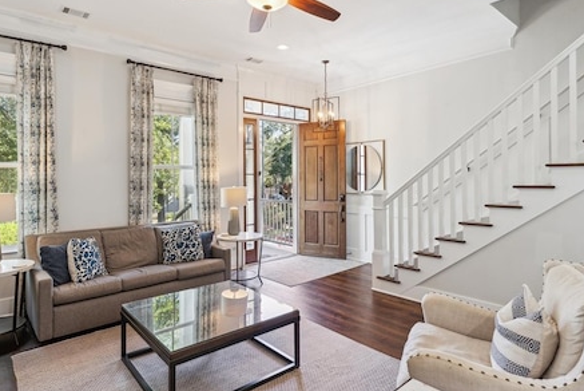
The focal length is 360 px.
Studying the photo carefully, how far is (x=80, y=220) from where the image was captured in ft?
13.4

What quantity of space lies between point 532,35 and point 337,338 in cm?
410

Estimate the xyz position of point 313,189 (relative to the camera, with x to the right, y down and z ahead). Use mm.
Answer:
(369, -121, 6383)

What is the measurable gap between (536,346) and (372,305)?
246 cm

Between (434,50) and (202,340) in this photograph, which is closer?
(202,340)

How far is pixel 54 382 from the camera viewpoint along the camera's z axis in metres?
2.54

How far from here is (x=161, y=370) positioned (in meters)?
2.69

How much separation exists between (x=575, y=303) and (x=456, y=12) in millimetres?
3298

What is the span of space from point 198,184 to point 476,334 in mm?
3793

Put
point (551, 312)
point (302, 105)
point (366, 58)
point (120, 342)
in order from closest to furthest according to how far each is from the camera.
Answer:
point (551, 312), point (120, 342), point (366, 58), point (302, 105)

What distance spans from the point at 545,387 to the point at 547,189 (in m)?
2.25

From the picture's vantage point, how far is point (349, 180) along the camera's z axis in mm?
6251

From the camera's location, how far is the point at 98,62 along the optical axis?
4.14 meters

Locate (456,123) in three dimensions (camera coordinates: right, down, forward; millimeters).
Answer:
(2256, -995, 4971)

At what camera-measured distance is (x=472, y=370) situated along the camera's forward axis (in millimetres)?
1546

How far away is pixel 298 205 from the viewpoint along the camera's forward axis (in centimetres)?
660

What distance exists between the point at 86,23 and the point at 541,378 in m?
4.80

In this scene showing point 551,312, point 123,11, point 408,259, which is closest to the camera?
point 551,312

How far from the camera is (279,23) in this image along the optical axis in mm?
3934

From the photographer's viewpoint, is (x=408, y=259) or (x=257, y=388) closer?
(x=257, y=388)

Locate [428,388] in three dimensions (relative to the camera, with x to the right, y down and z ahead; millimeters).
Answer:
(431, 609, 1196)

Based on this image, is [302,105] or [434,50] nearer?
[434,50]

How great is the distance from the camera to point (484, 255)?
11.9 feet
